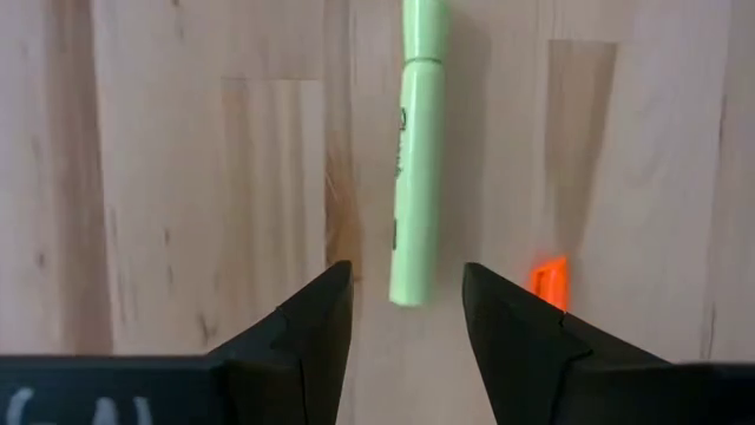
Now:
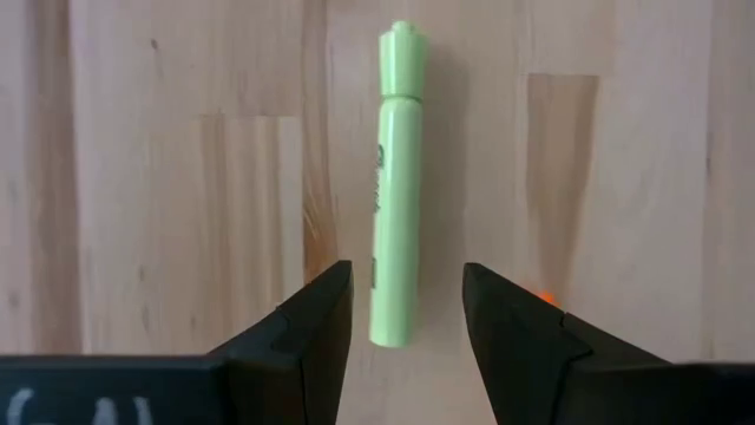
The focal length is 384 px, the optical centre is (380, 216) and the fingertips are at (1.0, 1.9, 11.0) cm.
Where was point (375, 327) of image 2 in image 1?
[395, 286]
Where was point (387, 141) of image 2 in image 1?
[410, 105]
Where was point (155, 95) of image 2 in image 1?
[176, 55]
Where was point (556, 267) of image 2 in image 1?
[570, 234]
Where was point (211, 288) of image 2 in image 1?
[235, 252]
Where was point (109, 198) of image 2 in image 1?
[132, 160]
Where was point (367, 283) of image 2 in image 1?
[389, 243]
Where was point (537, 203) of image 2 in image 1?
[553, 173]
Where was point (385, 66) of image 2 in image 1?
[408, 29]
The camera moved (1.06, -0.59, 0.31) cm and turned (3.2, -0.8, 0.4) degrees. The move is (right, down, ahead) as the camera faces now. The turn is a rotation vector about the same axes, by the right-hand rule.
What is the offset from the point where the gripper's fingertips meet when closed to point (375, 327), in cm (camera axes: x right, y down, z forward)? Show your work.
In image 1: (395, 286)
Lens distortion: small
Corrected for the turn = (395, 286) rotated by (-3.2, 0.8, -0.4) degrees = (401, 308)
Disparity in x = 401 - 375 = 26 px
Pixels from centre = 401 - 380 = 21 px
Depth = (focal length · move right - pixels from centre · move ahead) / disparity = (384 · 1.06 - 21 · 0.31) / 26 = (407.04 - 6.51) / 26 = 400.53 / 26 = 15.4 cm
Right of the camera = (x - centre x) · depth / focal length = (375 - 380) · 15.4 / 384 = -0.2 cm
Down from the camera = (y - centre y) · depth / focal length = (327 - 216) · 15.4 / 384 = 4.5 cm
From the fingertips = (right, down, depth) - fingertips = (-0.2, 4.5, 15.4) - (1.0, 1.9, 11.0) = (-1.2, 2.6, 4.4) cm
Between the fingers? no
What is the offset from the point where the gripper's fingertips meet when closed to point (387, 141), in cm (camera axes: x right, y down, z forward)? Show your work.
In image 1: (410, 105)
Lens distortion: small
Corrected for the turn = (410, 105) rotated by (-3.2, 0.8, -0.4) degrees = (414, 128)
Disparity in x = 414 - 387 = 27 px
Pixels from centre = 414 - 380 = 34 px
Depth = (focal length · move right - pixels from centre · move ahead) / disparity = (384 · 1.06 - 34 · 0.31) / 27 = (407.04 - 10.54) / 27 = 396.5 / 27 = 14.7 cm
Right of the camera = (x - centre x) · depth / focal length = (387 - 380) · 14.7 / 384 = 0.3 cm
Down from the camera = (y - centre y) · depth / focal length = (141 - 216) · 14.7 / 384 = -2.9 cm
From the fingertips = (right, down, depth) - fingertips = (0.3, -2.9, 14.7) - (1.0, 1.9, 11.0) = (-0.7, -4.8, 3.7) cm
Between the fingers? no
